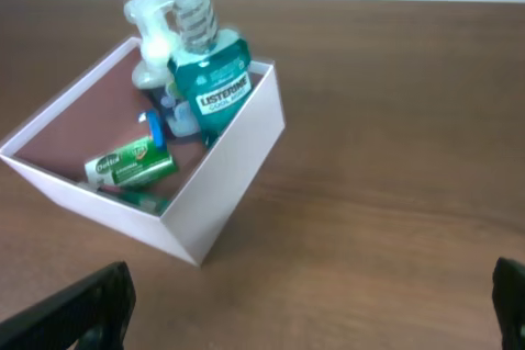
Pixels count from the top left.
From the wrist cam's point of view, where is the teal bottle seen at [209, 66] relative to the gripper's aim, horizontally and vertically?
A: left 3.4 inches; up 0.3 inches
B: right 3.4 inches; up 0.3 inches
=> A
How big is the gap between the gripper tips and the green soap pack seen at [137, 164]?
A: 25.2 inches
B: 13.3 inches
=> B
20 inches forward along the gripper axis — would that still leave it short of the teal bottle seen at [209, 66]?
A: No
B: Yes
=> A
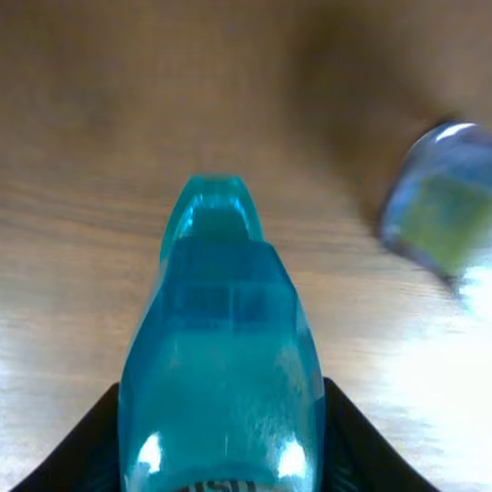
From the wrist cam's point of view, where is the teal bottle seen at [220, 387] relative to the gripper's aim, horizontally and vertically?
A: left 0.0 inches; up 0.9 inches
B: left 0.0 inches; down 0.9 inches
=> A
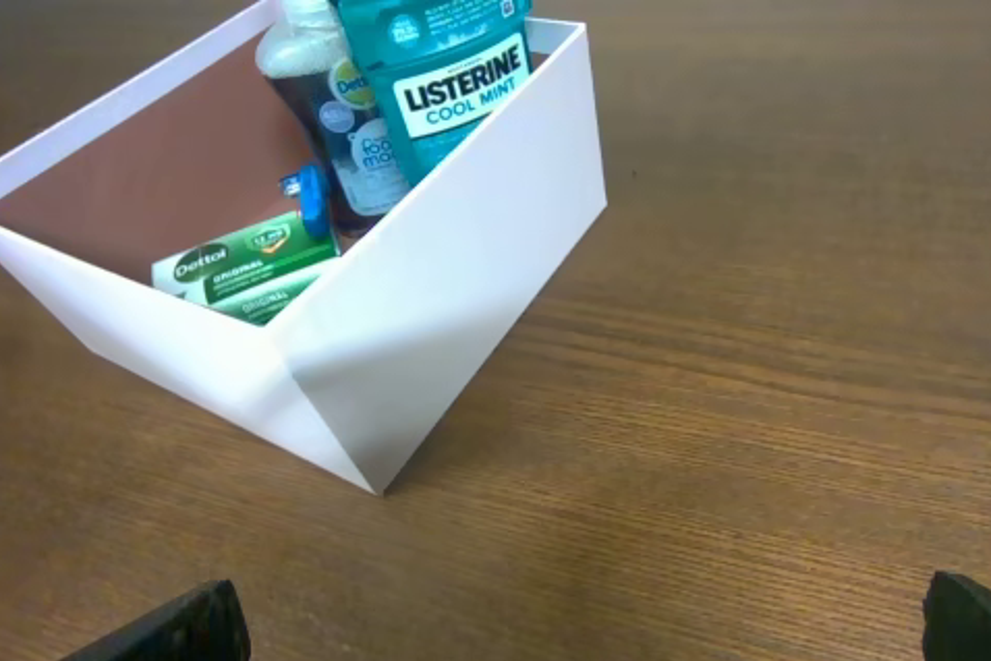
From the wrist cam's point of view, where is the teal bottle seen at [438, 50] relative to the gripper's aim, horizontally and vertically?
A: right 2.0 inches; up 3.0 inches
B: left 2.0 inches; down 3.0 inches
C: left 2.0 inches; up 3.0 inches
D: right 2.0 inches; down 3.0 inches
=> C
